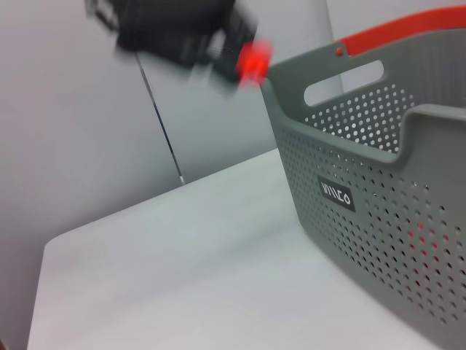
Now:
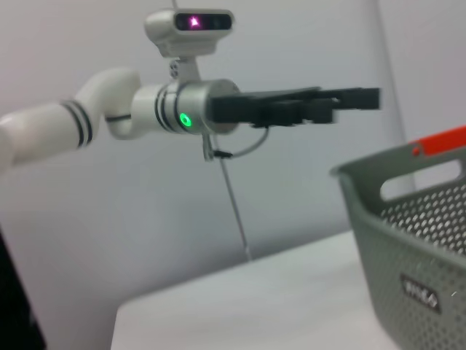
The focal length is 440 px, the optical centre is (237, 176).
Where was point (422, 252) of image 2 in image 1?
[337, 151]
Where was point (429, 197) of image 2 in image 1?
[353, 100]
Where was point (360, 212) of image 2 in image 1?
[278, 117]
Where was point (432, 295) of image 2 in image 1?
[347, 193]
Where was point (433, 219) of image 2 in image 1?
[357, 123]
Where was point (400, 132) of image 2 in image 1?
[329, 39]
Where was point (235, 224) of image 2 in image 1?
[164, 146]
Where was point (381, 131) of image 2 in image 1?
[311, 39]
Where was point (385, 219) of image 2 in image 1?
[309, 126]
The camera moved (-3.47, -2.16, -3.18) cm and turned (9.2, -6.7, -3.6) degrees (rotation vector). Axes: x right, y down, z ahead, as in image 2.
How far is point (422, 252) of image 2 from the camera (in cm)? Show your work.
In image 1: (337, 151)
Lens distortion: small
With the camera's turn undone = (337, 151) rotated by (-9.2, 6.7, 3.6) degrees = (393, 231)
Disparity in x = 393 - 422 = -29 px
Pixels from centre = 393 - 237 = 156 px
Depth = (focal length · move right - pixels from centre · move ahead) / disparity = (440 · (-3.47) - 156 · (-3.18)) / (-29) = (-1526.8 - (-496.08)) / (-29) = -1030.72 / (-29) = 35.5 cm
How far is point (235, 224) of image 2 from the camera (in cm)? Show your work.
In image 1: (164, 146)
Lens distortion: small
With the camera's turn undone = (164, 146) rotated by (-9.2, 6.7, 3.6) degrees = (216, 214)
Disparity in x = 216 - 235 = -19 px
Pixels from centre = 216 - 237 = -21 px
Depth = (focal length · move right - pixels from centre · move ahead) / disparity = (440 · (-3.47) - (-21) · (-3.18)) / (-19) = (-1526.8 - 66.78) / (-19) = -1593.58 / (-19) = 83.9 cm
